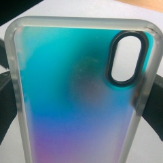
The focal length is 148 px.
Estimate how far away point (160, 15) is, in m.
0.324
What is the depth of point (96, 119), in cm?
7.9
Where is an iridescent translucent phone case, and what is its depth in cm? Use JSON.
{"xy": [81, 91], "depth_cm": 7.2}
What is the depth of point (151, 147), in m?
0.180
